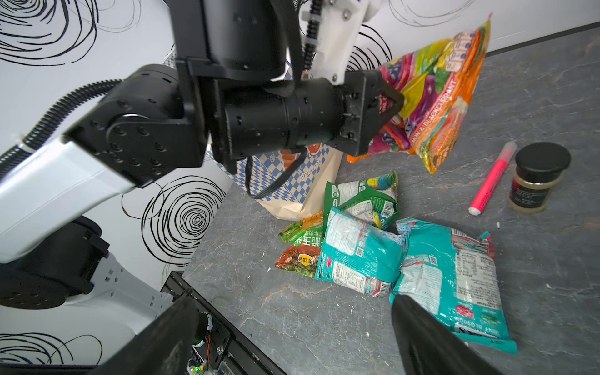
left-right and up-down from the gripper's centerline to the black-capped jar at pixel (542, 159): right by 28.2 centimeters / up by 0.7 centimeters
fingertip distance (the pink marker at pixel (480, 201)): 37.6 centimeters
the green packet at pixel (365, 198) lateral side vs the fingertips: right
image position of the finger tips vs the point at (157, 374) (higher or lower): higher
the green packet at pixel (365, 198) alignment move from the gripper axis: right by 14.0 centimeters / down by 11.0 centimeters
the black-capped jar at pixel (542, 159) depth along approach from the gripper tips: 15.8 centimeters
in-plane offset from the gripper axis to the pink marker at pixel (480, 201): right by 29.6 centimeters / down by 8.0 centimeters
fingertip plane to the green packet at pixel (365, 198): 28.0 centimeters
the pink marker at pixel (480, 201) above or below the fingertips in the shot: above
